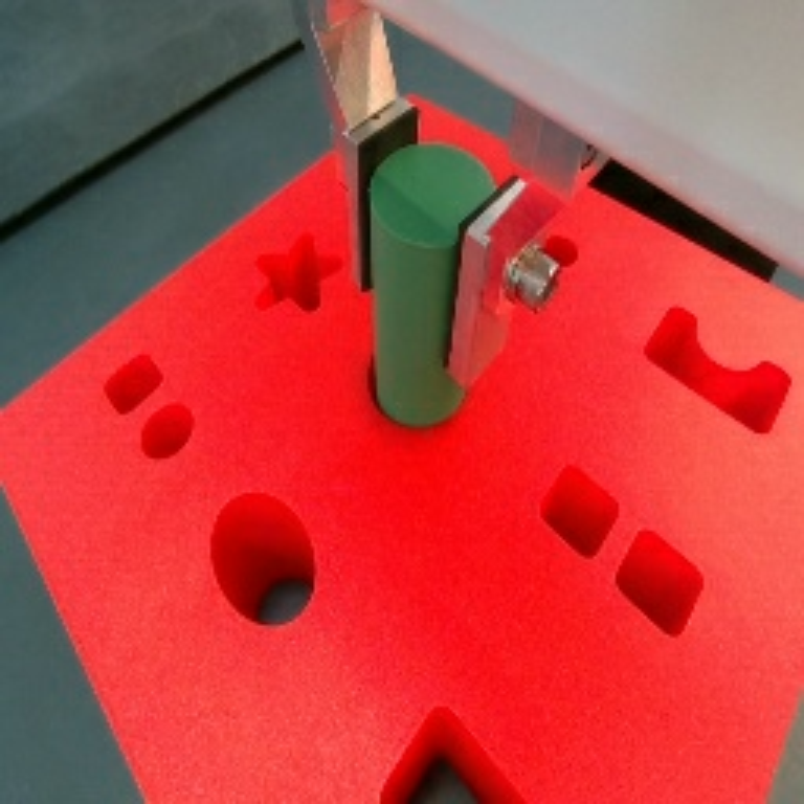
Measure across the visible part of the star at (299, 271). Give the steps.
Real size ~ 3.3 cm
Opposite edges: (262, 271), (337, 271)
Size in pixels = 337 - 262 = 75 px
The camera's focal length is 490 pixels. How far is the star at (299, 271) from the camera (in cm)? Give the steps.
Distance from the camera = focal length * real size / size in pixels = 490 * 3.3 / 75 = 21.6 cm
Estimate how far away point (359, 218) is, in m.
0.132
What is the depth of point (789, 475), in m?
0.144
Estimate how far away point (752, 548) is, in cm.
13.4
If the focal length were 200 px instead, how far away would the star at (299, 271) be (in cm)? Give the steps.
Distance from the camera = focal length * real size / size in pixels = 200 * 3.3 / 75 = 8.8 cm
